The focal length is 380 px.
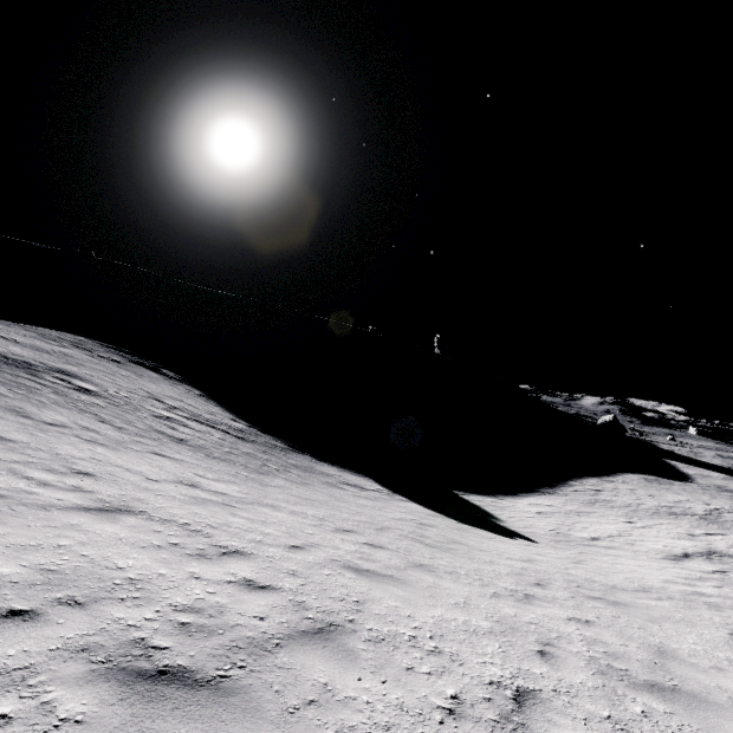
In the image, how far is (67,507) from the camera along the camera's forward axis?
18.7ft

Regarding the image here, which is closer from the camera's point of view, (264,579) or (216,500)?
(264,579)

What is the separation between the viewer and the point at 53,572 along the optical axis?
3.88 meters

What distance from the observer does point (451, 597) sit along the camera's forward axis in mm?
6430

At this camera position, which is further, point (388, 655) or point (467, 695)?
point (388, 655)

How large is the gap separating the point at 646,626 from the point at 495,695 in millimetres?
5645

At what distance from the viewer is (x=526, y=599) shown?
7291mm

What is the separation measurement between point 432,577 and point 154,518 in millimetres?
5176

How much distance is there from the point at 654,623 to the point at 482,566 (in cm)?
341

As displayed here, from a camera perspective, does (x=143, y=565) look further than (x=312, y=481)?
No

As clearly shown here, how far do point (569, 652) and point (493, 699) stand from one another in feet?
7.53

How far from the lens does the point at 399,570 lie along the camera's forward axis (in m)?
7.19

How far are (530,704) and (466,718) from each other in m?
0.93

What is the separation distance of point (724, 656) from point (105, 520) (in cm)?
1037

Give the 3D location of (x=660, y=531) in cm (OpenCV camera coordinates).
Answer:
(1498, 846, 1908)

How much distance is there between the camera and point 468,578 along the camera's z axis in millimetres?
7954

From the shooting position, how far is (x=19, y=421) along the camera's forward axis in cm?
965

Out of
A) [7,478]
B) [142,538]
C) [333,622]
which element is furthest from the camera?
[7,478]

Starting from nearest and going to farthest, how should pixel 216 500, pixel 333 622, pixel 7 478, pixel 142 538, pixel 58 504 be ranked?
pixel 333 622, pixel 142 538, pixel 58 504, pixel 7 478, pixel 216 500

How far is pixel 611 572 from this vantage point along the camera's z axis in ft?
38.2

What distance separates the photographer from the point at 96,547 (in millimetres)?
4666

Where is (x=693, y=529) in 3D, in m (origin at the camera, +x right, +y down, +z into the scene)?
(17.47, 8.75, 20.00)

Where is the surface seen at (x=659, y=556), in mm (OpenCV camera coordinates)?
(11634, 7588, 14871)
